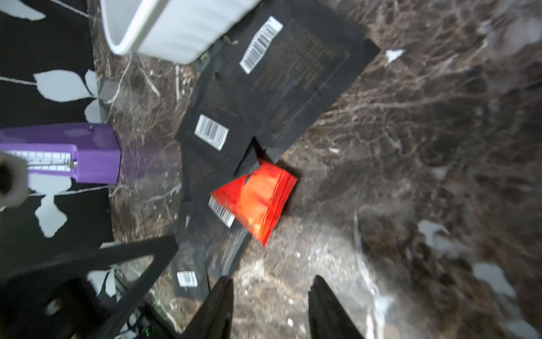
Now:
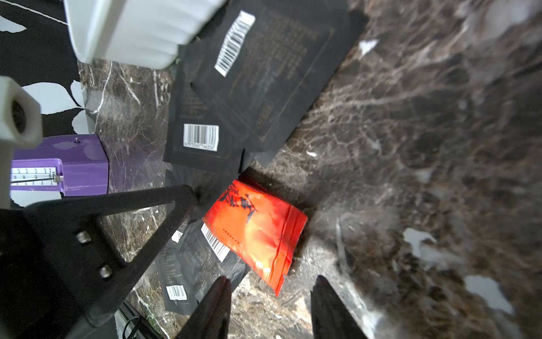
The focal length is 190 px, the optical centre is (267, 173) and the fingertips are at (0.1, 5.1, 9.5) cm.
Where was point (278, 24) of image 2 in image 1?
[302, 38]
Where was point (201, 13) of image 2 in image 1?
[233, 14]
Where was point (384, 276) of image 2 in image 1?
[398, 263]
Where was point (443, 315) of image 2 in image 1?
[451, 299]
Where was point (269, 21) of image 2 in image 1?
[295, 33]
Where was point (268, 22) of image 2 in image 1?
[293, 34]
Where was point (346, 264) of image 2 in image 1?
[361, 252]
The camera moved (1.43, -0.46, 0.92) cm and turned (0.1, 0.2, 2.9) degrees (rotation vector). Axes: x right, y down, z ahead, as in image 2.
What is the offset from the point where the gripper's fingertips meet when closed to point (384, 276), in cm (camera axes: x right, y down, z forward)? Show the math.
Match in image 1: (398, 263)
Lens distortion: small
With the camera's turn undone = (398, 263) rotated by (-0.1, -0.2, -2.9) degrees = (402, 256)
Disparity in y = 256 - 276 = -20 px
Pixels from centre = 256 - 173 = 83 px
Depth = (focal length * move down - pixels from centre * move ahead) / disparity = (190 * (-0.46) - 83 * 0.92) / (-20) = (-87.4 - 76.36) / (-20) = -163.76 / (-20) = 8.2 cm
Right of the camera ~ 5.0 cm
Down from the camera ~ 4.1 cm
From the fingertips = (right, down, depth) - fingertips = (5.0, 4.1, 8.2) - (0.1, 5.1, 9.5) = (4.9, -1.0, -1.3) cm
If I closed now, would that point be between the fingertips? maybe
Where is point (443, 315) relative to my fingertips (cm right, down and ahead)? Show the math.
Match in image 1: (451, 299)
Lens distortion: small
With the camera's turn undone = (451, 299) rotated by (-0.1, -0.2, -2.9) degrees = (456, 290)
Disparity in y = 290 - 315 = -25 px
Pixels from centre = 290 - 173 = 117 px
Depth = (focal length * move down - pixels from centre * move ahead) / disparity = (190 * (-0.46) - 117 * 0.92) / (-25) = (-87.4 - 107.64) / (-25) = -195.04 / (-25) = 7.8 cm
Right of the camera ~ 7.2 cm
Down from the camera ~ 5.4 cm
From the fingertips = (right, down, depth) - fingertips = (7.2, 5.4, 7.8) - (0.1, 5.1, 9.5) = (7.1, 0.3, -1.7) cm
If I closed now, would that point be between the fingertips? no
